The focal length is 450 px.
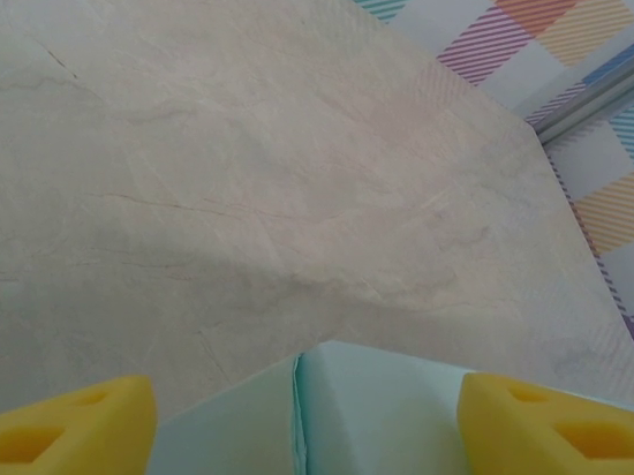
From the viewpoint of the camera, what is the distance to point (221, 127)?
0.252m

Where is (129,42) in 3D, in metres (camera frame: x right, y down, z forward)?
(-0.101, -0.106, 0.238)

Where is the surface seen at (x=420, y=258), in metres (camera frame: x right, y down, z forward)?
(0.071, 0.015, 0.316)

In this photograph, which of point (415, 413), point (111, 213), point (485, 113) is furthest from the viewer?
point (485, 113)

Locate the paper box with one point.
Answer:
(319, 435)

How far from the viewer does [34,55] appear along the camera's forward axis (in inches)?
7.73

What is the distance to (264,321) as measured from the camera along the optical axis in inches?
8.26

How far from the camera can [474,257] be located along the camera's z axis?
1.205ft

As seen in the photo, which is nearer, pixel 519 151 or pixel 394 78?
pixel 394 78

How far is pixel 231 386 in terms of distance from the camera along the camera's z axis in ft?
0.597

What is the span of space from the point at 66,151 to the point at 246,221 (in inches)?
3.45

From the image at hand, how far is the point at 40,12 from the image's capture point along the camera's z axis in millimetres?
210

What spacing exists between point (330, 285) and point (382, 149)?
14.9 centimetres

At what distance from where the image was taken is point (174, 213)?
0.675 feet

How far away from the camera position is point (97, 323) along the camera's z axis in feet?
0.533

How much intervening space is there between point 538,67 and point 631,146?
17.0cm

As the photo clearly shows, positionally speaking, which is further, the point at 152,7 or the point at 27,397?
the point at 152,7

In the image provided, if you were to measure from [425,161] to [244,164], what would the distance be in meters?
0.198
